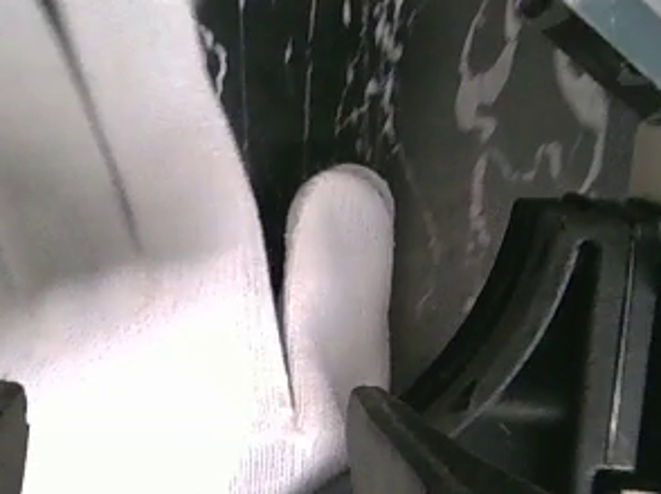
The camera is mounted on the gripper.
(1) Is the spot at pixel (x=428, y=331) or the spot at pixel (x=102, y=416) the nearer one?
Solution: spot at pixel (x=102, y=416)
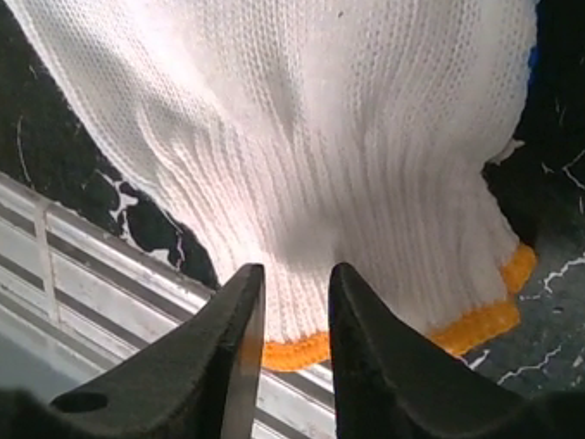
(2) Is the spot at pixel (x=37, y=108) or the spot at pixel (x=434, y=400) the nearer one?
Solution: spot at pixel (x=434, y=400)
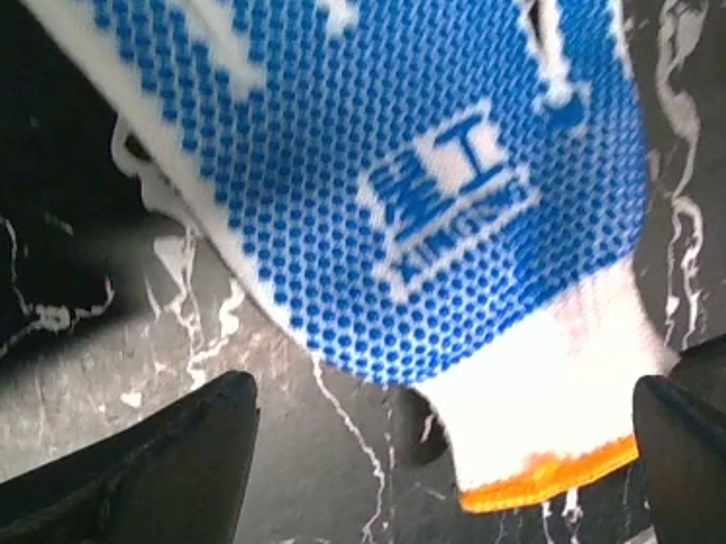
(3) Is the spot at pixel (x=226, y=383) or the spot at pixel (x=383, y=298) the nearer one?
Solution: spot at pixel (x=226, y=383)
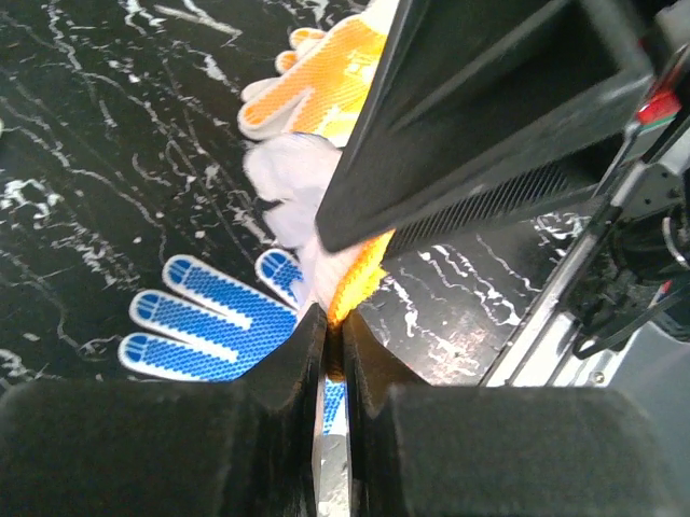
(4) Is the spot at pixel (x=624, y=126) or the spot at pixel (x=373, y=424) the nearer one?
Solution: spot at pixel (x=373, y=424)
